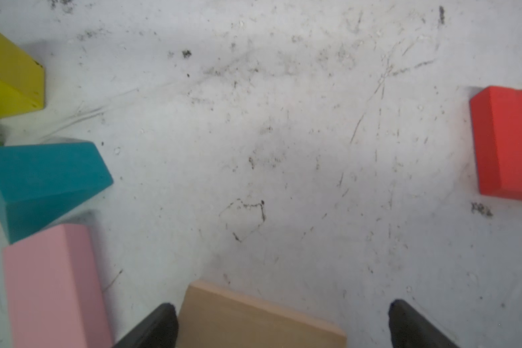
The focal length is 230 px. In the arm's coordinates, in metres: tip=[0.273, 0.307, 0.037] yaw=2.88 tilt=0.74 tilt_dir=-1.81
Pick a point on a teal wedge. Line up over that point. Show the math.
Teal wedge: at (40, 178)
Spot straight below the gripper: (278, 307)
Gap right in the image ≈ -0.114 m
Gap up in the image ≈ 0.055 m
Image right, in the arm's axes = (cos(yaw), sin(yaw)) = (cos(2.88), sin(2.88)) = (-0.966, 0.259)
Image up, in the arm's axes = (-sin(yaw), cos(yaw)) = (-0.259, -0.966)
Move = gap right × image right + gap up × image up = -0.114 × (-0.966, 0.259) + 0.055 × (-0.259, -0.966) = (0.096, -0.083) m
Goal = tip + move = (0.273, 0.307) + (0.096, -0.083) = (0.369, 0.224) m
Distance to move = √(0.096² + (-0.083)²) = 0.127 m
Lined up before moving (within 0.02 m)? 0.127 ≥ 0.02, so no
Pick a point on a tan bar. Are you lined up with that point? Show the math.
Tan bar: at (258, 333)
Spot straight below the gripper: (278, 307)
Gap right in the image ≈ -0.009 m
Gap up in the image ≈ -0.010 m
Image right, in the arm's axes = (cos(yaw), sin(yaw)) = (cos(2.88), sin(2.88)) = (-0.966, 0.259)
Image up, in the arm's axes = (-sin(yaw), cos(yaw)) = (-0.259, -0.966)
Move = gap right × image right + gap up × image up = -0.009 × (-0.966, 0.259) + (-0.010) × (-0.259, -0.966) = (0.011, 0.007) m
Goal = tip + move = (0.273, 0.307) + (0.011, 0.007) = (0.284, 0.314) m
Distance to move = √(0.011² + 0.007²) = 0.013 m
Lined up (within 0.02 m)? 0.013 < 0.02, so yes
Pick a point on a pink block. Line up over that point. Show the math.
Pink block: at (52, 294)
Spot straight below the gripper: (278, 307)
Gap right in the image ≈ -0.101 m
Gap up in the image ≈ 0.006 m
Image right, in the arm's axes = (cos(yaw), sin(yaw)) = (cos(2.88), sin(2.88)) = (-0.966, 0.259)
Image up, in the arm's axes = (-sin(yaw), cos(yaw)) = (-0.259, -0.966)
Move = gap right × image right + gap up × image up = -0.101 × (-0.966, 0.259) + 0.006 × (-0.259, -0.966) = (0.096, -0.032) m
Goal = tip + move = (0.273, 0.307) + (0.096, -0.032) = (0.369, 0.275) m
Distance to move = √(0.096² + (-0.032)²) = 0.101 m
Lined up before moving (within 0.02 m)? 0.101 ≥ 0.02, so no
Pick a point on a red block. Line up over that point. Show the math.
Red block: at (511, 143)
Spot straight below the gripper: (278, 307)
Gap right in the image ≈ 0.128 m
Gap up in the image ≈ 0.077 m
Image right, in the arm's axes = (cos(yaw), sin(yaw)) = (cos(2.88), sin(2.88)) = (-0.966, 0.259)
Image up, in the arm's axes = (-sin(yaw), cos(yaw)) = (-0.259, -0.966)
Move = gap right × image right + gap up × image up = 0.128 × (-0.966, 0.259) + 0.077 × (-0.259, -0.966) = (-0.144, -0.041) m
Goal = tip + move = (0.273, 0.307) + (-0.144, -0.041) = (0.129, 0.266) m
Distance to move = √((-0.144)² + (-0.041)²) = 0.150 m
Lined up before moving (within 0.02 m)? 0.150 ≥ 0.02, so no
